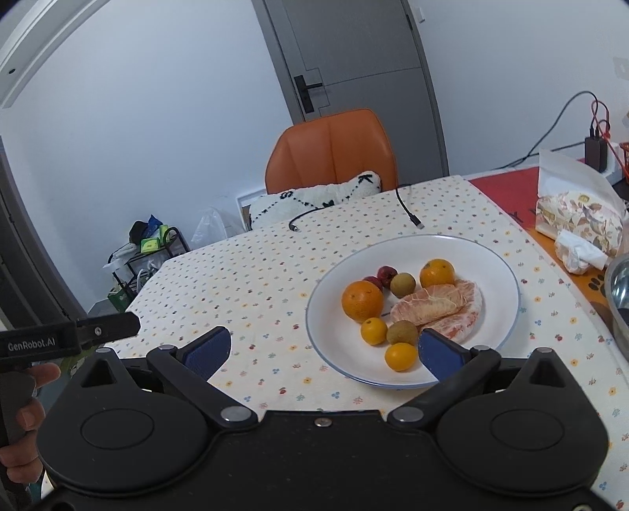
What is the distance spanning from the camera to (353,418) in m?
0.056

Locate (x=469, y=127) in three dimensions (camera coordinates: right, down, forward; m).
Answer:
(0.754, -0.683, 1.272)

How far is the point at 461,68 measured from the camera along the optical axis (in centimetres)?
108.2

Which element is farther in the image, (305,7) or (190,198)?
(190,198)

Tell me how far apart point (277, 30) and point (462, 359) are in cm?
185.8

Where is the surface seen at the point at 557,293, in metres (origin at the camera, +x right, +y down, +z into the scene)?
(0.248, 0.036, 0.236)

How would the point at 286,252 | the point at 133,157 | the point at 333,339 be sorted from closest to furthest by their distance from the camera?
the point at 333,339, the point at 286,252, the point at 133,157

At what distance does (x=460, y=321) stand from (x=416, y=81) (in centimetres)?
175.8

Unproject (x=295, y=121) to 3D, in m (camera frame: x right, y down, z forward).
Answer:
(-0.168, -0.820, 1.611)

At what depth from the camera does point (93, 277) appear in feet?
6.921

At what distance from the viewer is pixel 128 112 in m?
1.476

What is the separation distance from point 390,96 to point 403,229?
1.467 m

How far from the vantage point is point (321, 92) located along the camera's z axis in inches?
60.14

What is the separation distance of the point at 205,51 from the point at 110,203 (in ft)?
4.298

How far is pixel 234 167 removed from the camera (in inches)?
68.63

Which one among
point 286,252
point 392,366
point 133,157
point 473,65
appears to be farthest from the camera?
point 133,157

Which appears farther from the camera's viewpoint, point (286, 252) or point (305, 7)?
point (305, 7)

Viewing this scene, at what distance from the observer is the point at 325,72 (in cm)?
146.5

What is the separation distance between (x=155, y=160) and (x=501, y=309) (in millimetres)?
2064

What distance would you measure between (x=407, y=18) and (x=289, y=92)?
88.7 cm

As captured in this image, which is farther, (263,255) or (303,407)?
(263,255)

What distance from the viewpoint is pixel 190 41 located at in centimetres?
129.7

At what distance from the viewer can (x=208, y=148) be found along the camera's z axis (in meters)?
1.669
